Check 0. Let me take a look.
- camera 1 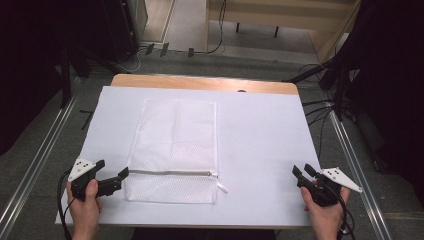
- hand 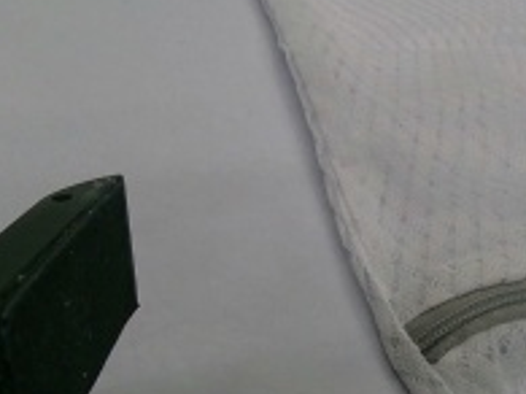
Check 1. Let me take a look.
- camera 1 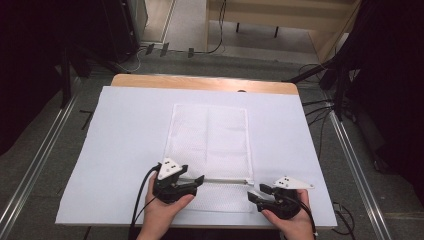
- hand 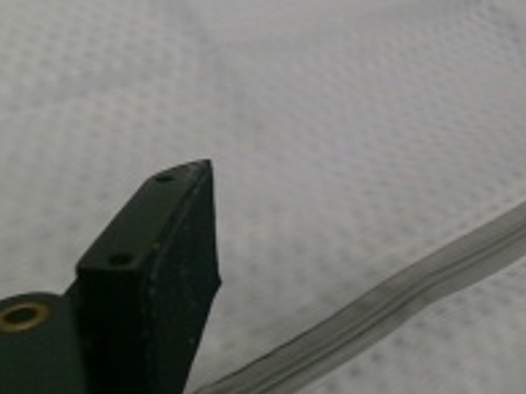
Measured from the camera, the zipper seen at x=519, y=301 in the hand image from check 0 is 157 millimeters away.
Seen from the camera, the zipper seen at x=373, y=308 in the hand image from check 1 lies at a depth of 169 millimeters.
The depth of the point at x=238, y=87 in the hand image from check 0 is 205 millimeters.
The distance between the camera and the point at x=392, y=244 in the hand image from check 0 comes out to 167 millimeters.
